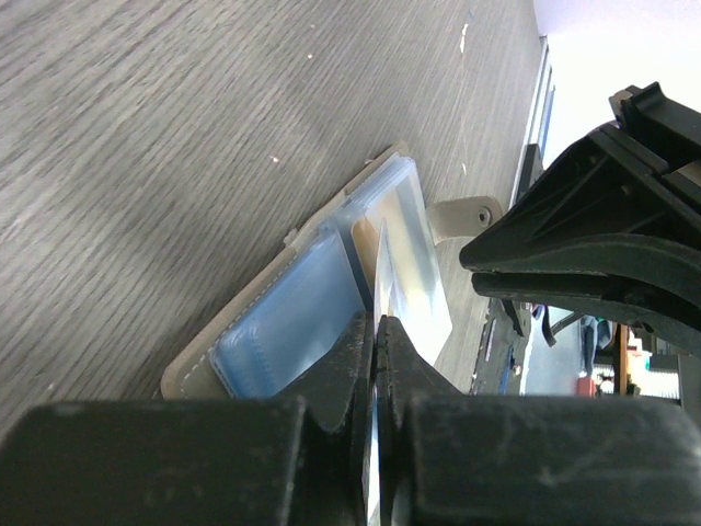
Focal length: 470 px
Which one's nearer, point [6, 192] or point [202, 111]?
point [6, 192]
Which one's nearer, point [337, 395] or point [248, 361]?
point [337, 395]
Which one's nearer, point [199, 210] or point [483, 486]?
point [483, 486]
What distance is there between point [202, 111] and point [199, 210] (inches)?
1.0
Can you tell how far point [572, 93] is from the camera (inches)?
25.1
